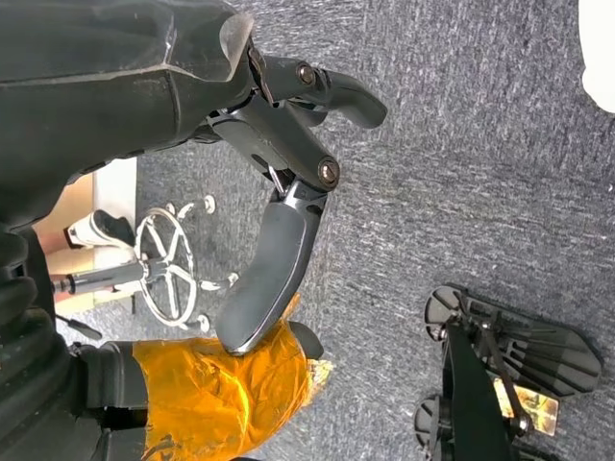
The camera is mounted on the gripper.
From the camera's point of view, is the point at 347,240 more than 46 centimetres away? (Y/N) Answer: Y
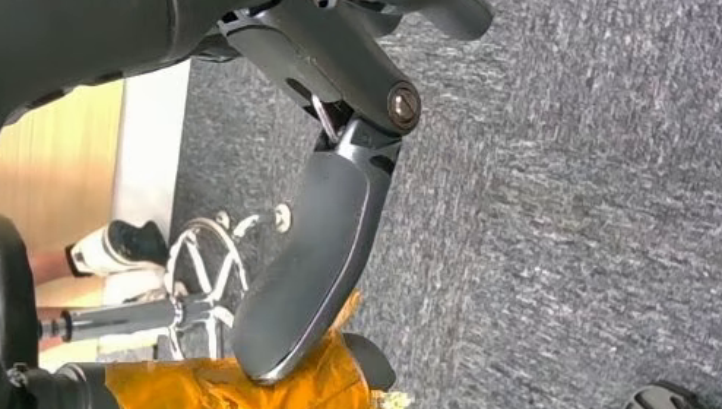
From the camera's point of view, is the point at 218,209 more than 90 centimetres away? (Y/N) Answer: Y
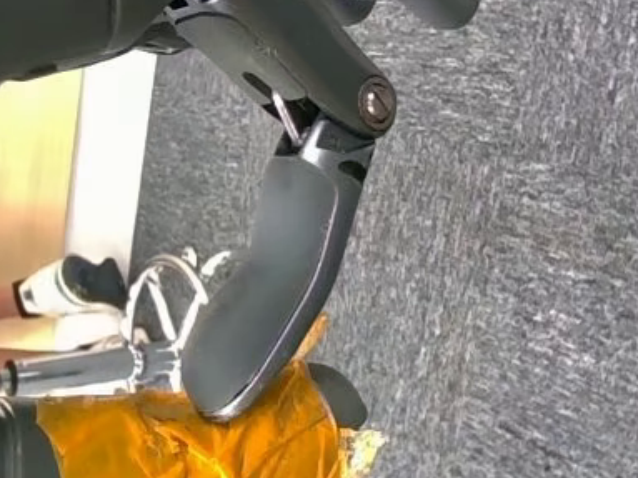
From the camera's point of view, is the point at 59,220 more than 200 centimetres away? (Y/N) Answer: N
